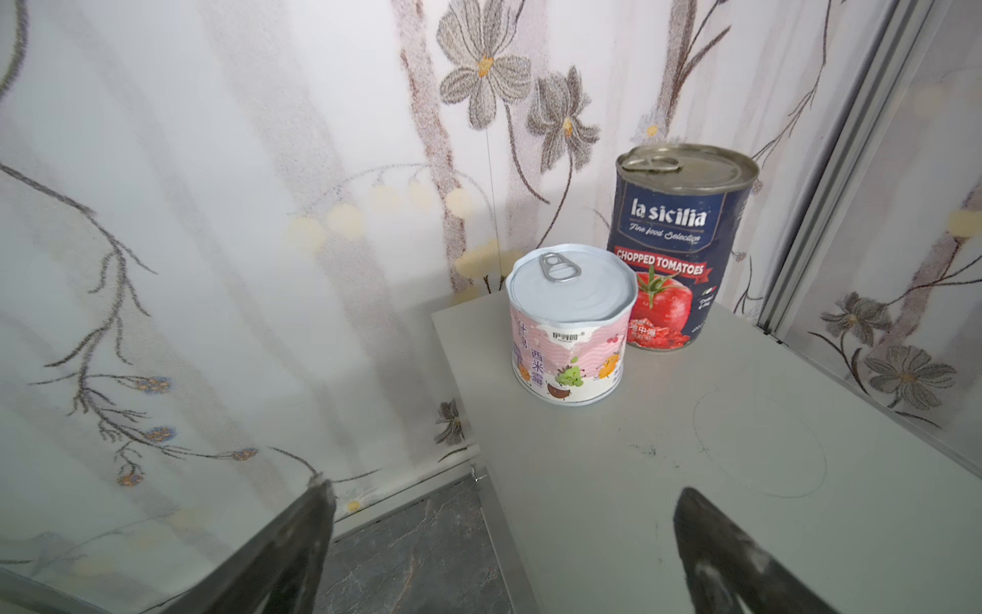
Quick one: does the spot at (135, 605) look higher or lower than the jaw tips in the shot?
lower
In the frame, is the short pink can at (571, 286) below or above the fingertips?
above
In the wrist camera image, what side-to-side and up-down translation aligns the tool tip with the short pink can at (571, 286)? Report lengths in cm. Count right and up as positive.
+4.1, +0.8
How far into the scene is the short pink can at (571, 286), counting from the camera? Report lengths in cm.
19.6
